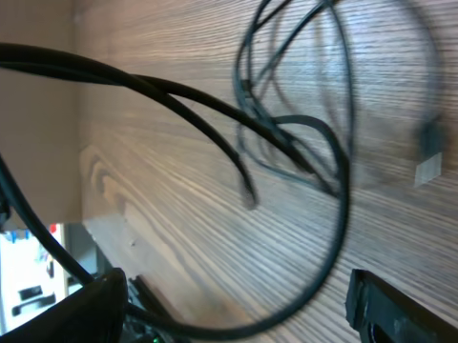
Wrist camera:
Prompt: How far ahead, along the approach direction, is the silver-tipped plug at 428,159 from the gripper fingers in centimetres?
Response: 8.2 cm.

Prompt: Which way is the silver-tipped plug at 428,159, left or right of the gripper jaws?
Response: Right.

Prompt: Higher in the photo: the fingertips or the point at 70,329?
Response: The fingertips.

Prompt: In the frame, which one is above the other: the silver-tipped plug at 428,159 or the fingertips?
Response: The silver-tipped plug at 428,159.

